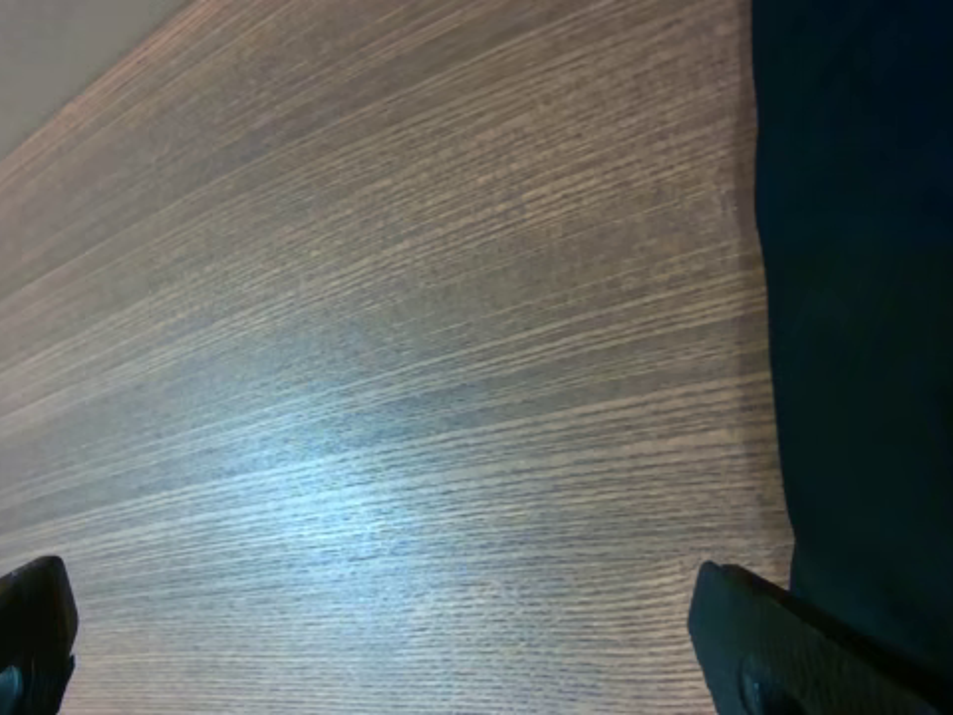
The dark garment at (900, 298), left or right of the fingertips, and how much?
A: 0.11 m to the right
B: 0.11 m to the left
A
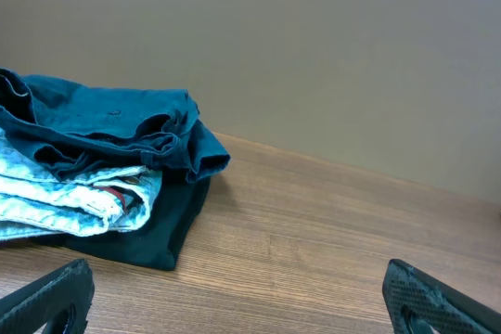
The black garment at (161, 227), left or right of the fingertips, and how much?
A: 0.08 m to the left
B: 0.08 m to the right
A
